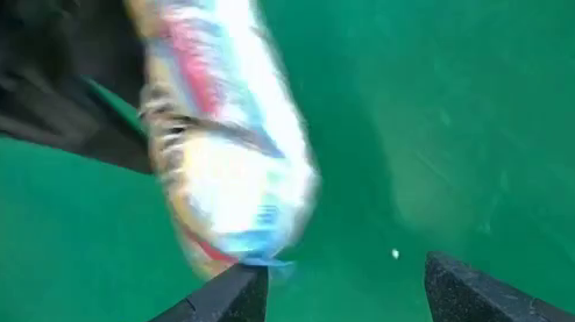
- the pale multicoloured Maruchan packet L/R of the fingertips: left
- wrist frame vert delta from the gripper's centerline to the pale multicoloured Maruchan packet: 35 mm up
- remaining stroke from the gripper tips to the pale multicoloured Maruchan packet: 15 mm
